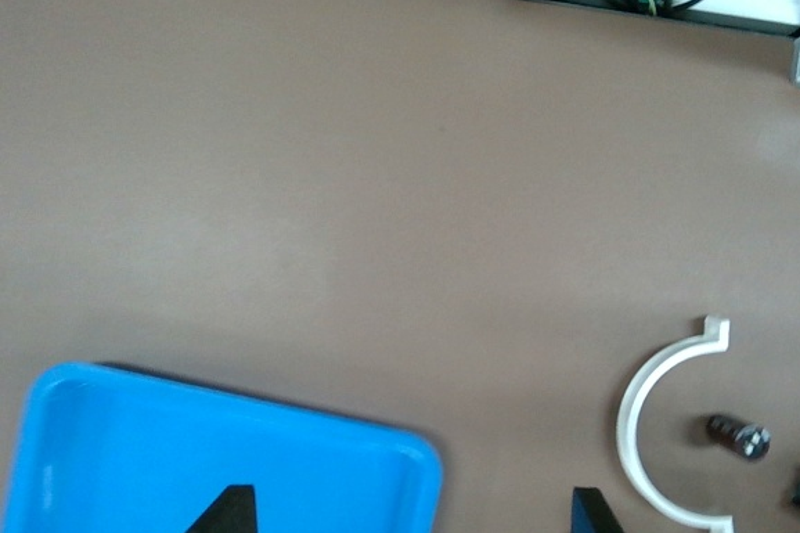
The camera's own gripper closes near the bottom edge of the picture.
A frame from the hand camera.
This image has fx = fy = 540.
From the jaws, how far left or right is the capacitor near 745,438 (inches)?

Just about 9.9in right.

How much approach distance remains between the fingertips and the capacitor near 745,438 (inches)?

10.4in forward.

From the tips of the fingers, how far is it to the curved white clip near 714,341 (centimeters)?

My estimate: 37.5cm.

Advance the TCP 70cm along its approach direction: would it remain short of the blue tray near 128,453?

No.

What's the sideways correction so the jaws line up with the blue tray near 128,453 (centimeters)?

Probably 26.0cm left.

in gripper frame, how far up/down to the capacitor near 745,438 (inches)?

Move the gripper 2.5in down.

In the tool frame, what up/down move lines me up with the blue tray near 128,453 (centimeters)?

The gripper should go 8.1cm down.

